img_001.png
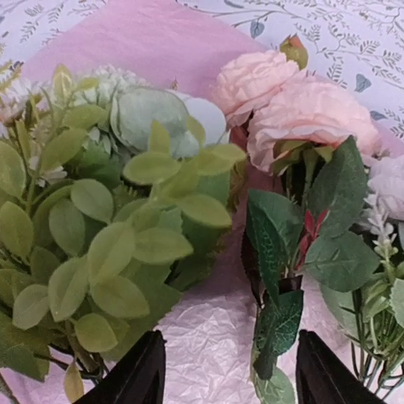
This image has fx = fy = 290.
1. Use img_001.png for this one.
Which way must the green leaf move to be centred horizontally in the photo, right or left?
Right
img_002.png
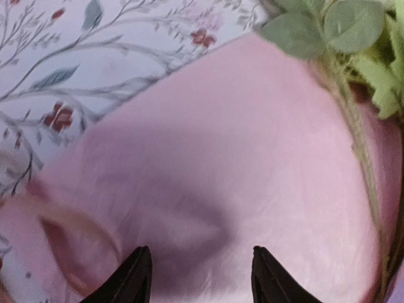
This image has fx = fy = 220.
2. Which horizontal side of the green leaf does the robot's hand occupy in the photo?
Left
